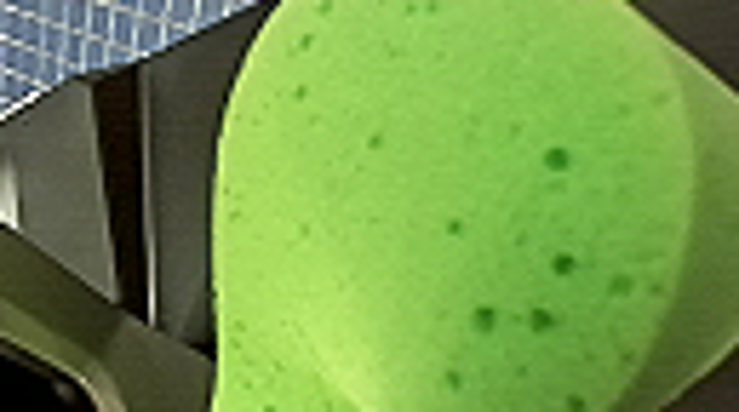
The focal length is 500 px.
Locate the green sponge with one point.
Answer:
(472,208)

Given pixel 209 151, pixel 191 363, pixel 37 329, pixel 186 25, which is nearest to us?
pixel 37 329

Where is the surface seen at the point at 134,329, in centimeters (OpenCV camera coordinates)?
(-9.8, 5.1, 20.0)

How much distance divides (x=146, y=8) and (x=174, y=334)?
51.9 cm

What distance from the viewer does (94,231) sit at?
388mm

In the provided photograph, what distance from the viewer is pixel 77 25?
757 millimetres

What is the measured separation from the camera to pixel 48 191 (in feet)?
1.35

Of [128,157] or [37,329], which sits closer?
[37,329]

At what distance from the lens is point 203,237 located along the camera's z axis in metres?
0.38

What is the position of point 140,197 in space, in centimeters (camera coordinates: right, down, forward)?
(-19.0, -0.7, 40.3)

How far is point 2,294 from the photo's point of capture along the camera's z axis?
163 millimetres

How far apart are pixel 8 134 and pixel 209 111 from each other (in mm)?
204

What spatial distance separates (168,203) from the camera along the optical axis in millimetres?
398

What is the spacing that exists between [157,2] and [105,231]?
1.442 ft

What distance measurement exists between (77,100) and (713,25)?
41.4cm

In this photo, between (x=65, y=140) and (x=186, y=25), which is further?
(x=186, y=25)

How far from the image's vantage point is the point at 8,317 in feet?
0.54

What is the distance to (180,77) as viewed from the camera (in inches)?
15.62
